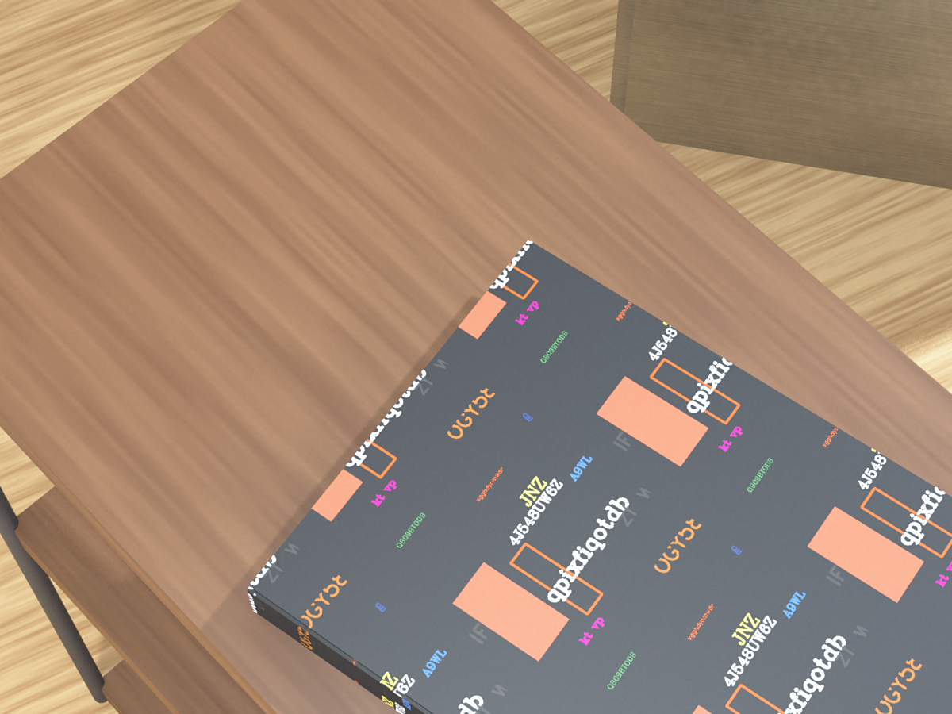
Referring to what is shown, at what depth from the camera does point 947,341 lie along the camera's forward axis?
3.338 ft

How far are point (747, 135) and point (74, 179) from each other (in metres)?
0.519

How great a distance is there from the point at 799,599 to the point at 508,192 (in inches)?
5.99

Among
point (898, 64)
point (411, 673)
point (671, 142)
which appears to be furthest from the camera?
point (671, 142)

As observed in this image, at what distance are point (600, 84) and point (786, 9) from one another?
0.515ft

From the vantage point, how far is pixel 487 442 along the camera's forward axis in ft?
1.792

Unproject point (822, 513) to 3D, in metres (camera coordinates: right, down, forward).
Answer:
(0.090, 0.041, 0.536)

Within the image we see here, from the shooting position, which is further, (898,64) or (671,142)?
(671,142)

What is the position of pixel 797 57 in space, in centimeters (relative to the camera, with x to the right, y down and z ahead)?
(15.4, -14.4, 98.5)

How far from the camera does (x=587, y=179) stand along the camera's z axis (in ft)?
1.977

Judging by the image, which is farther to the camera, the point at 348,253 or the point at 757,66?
the point at 757,66

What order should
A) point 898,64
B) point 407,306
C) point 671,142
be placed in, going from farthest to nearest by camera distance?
point 671,142
point 898,64
point 407,306

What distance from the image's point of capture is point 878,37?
95.9 cm

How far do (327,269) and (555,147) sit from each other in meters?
0.078

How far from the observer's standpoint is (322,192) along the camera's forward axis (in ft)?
1.972

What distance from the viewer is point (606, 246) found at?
0.592m

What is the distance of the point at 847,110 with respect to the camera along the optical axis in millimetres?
1015

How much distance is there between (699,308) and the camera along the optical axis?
0.583m

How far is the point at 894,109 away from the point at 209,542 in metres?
0.559

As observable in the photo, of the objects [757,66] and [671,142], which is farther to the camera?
[671,142]

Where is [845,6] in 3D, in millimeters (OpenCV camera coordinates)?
(170, -161, 944)

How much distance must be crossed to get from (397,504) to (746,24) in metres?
0.497

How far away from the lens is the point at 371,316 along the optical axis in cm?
58.2
